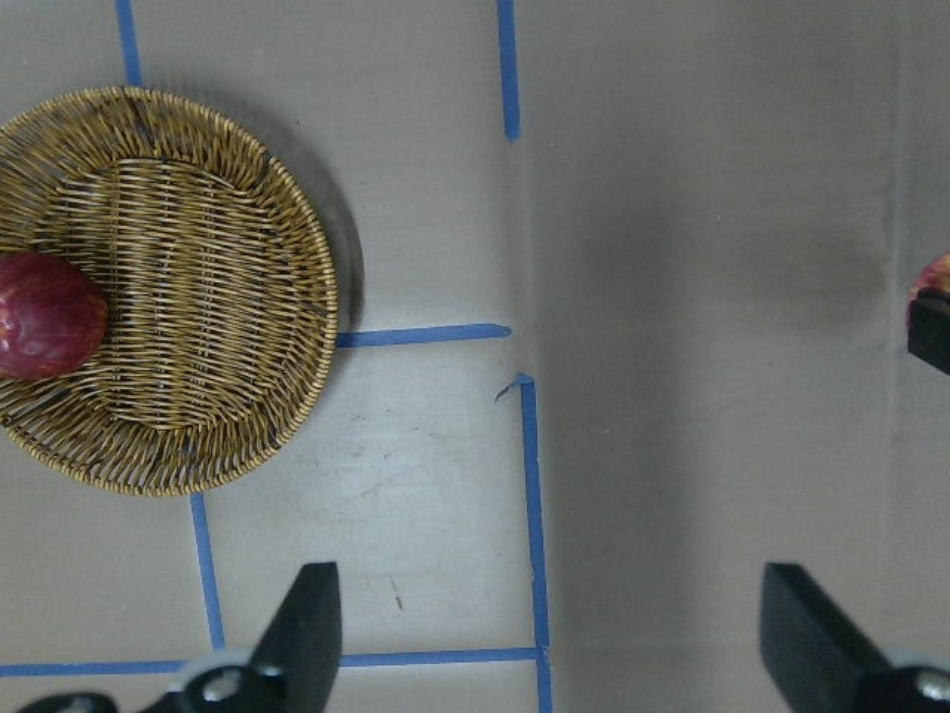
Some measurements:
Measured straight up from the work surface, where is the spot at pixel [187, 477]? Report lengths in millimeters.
~30 millimeters
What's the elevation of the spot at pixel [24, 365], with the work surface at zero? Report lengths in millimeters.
~70 millimeters
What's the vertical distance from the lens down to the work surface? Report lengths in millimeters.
~452 millimeters
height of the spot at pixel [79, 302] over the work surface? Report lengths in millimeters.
~48 millimeters
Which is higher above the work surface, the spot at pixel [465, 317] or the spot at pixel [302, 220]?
The spot at pixel [302, 220]
